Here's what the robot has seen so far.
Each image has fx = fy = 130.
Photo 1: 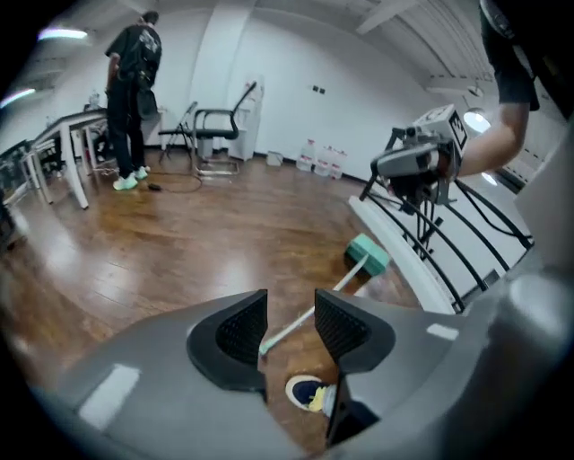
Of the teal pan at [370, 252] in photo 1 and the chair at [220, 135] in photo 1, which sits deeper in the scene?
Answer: chair
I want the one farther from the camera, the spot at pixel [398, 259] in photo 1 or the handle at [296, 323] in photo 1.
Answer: spot at pixel [398, 259] in photo 1
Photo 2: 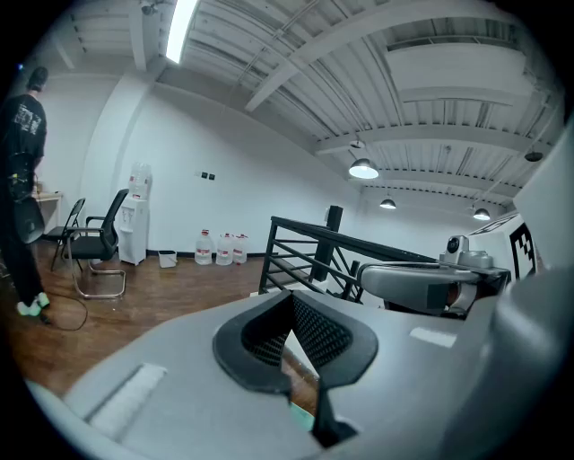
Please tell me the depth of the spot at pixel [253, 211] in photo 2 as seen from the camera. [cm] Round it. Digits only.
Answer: 237
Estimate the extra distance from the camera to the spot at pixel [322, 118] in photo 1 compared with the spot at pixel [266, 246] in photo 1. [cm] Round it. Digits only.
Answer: 108
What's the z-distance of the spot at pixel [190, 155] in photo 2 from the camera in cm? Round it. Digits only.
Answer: 153
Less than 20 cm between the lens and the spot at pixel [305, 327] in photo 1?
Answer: No
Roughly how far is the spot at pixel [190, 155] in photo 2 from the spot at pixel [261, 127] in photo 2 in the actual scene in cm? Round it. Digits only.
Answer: 127
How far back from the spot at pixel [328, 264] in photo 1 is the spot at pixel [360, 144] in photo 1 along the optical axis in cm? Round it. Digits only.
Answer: 137
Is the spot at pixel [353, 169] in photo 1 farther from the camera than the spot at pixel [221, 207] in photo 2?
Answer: Yes
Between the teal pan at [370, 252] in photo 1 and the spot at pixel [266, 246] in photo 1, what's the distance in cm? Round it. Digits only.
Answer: 57
